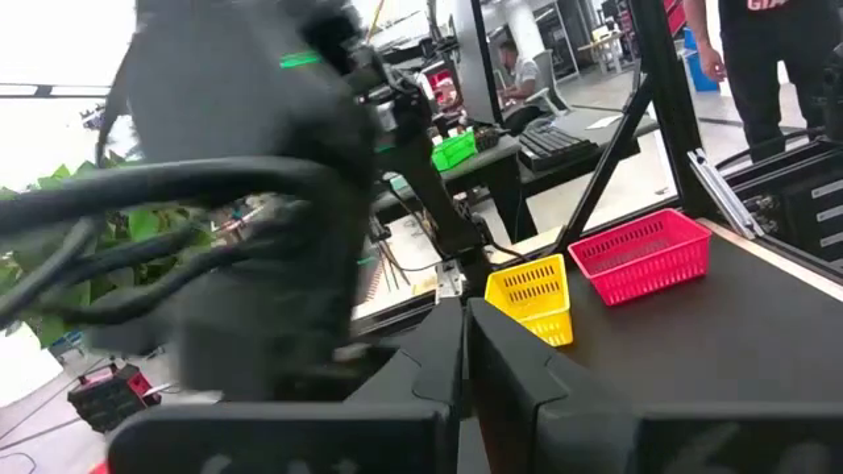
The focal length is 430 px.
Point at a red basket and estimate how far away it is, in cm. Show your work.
Location: (646, 262)
Edges: (585, 275), (711, 232)
Size in pixels = sqrt((711 - 585)^2 + (275 - 232)^2) = 133 px
Physical size: about 17.0 cm
Depth = focal length * physical size / size in pixels = 430 * 17.0 / 133 = 55.0 cm
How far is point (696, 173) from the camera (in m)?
0.616
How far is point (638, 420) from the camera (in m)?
0.037
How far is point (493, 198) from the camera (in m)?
1.081
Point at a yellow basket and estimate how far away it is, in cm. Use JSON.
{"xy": [528, 287], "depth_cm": 63.2}
